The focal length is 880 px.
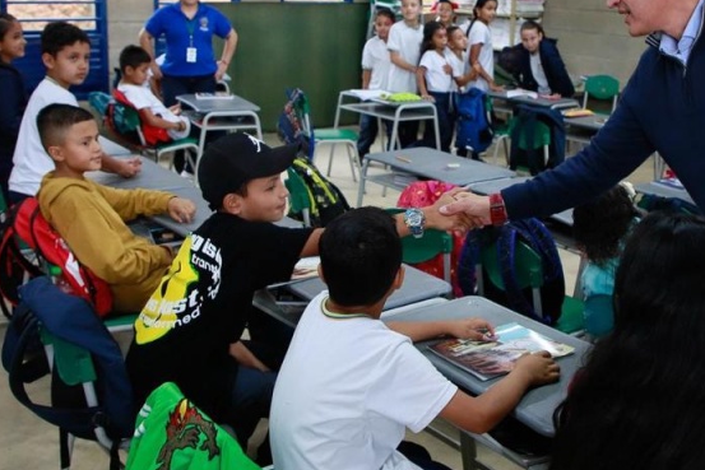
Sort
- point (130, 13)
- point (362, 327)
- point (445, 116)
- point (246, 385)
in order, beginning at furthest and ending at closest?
1. point (130, 13)
2. point (445, 116)
3. point (246, 385)
4. point (362, 327)

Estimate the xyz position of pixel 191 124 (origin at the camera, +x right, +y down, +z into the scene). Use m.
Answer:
(-1.01, -0.71, 5.69)

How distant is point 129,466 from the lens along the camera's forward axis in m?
1.42

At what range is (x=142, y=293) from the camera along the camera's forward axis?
2.87 meters

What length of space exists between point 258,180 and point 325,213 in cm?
115

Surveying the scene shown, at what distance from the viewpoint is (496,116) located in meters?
7.95

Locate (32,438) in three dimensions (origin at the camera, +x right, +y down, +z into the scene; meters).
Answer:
(-1.05, 0.67, 3.09)

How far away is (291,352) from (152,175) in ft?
7.24

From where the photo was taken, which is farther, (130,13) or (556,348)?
(130,13)

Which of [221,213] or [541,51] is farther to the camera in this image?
[541,51]

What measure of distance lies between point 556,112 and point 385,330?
438 cm

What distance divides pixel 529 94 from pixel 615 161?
4.55m

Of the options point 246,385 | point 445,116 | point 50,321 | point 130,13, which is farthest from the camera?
point 130,13

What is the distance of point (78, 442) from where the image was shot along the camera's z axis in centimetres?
308

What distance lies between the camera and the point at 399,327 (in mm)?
1973

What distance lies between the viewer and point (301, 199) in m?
3.60

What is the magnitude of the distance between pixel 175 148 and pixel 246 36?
10.2 feet

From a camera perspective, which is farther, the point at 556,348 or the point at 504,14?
the point at 504,14

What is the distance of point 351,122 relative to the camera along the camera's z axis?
30.2ft

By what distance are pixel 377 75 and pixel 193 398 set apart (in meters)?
5.03

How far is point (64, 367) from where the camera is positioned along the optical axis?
7.02 ft

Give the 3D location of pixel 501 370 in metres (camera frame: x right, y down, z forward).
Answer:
(0.31, 0.28, 1.79)

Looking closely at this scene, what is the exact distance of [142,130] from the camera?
5.40 metres
